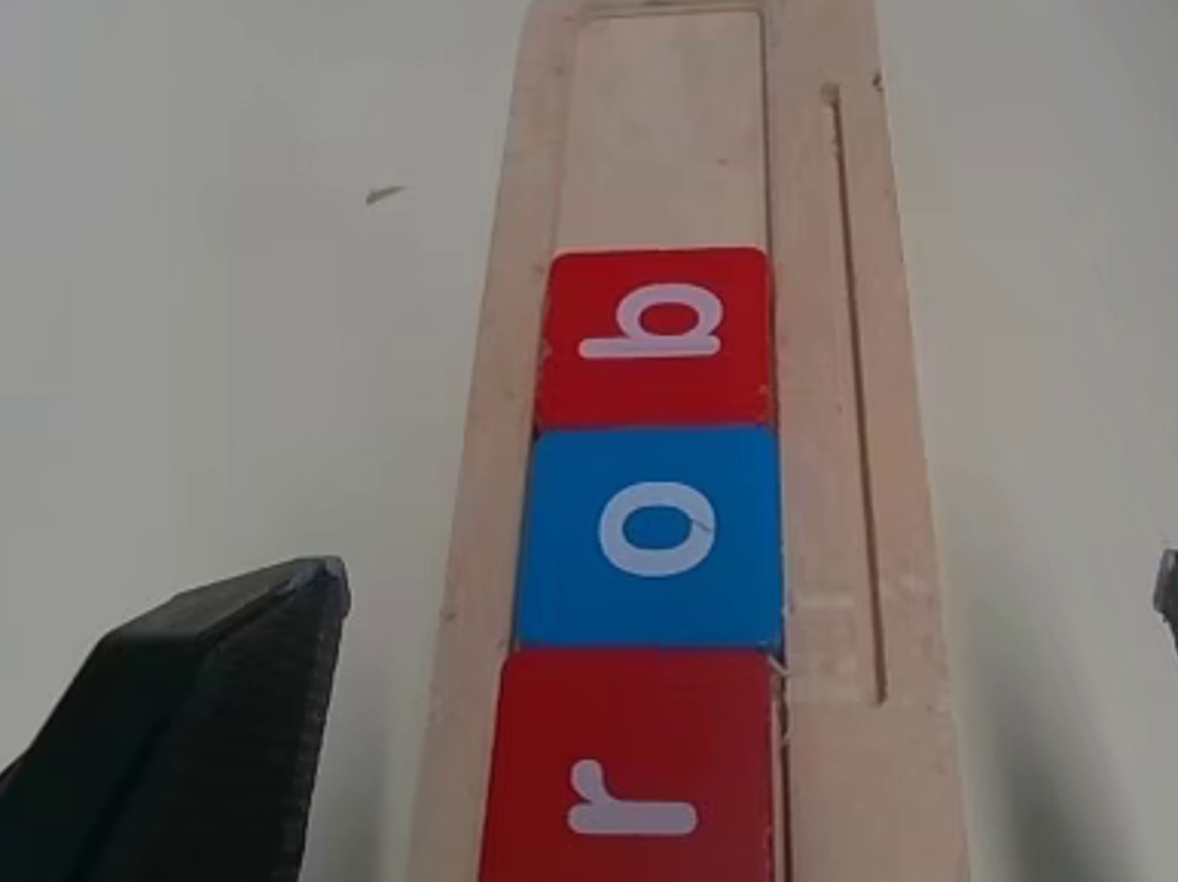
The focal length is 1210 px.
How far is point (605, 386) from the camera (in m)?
0.160
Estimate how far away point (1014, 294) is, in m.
0.176
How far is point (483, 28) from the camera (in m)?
0.220
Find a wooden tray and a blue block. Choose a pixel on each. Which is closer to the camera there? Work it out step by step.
Wooden tray: at (691, 114), depth ≈ 19.8 cm
Blue block: at (648, 526), depth ≈ 14.7 cm
Comparison: 14.7 < 19.8
Closer: blue block
